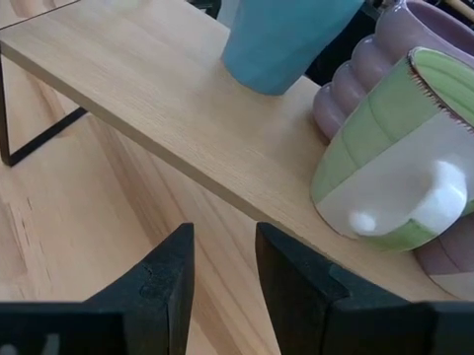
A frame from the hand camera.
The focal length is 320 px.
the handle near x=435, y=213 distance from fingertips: 9.3 cm
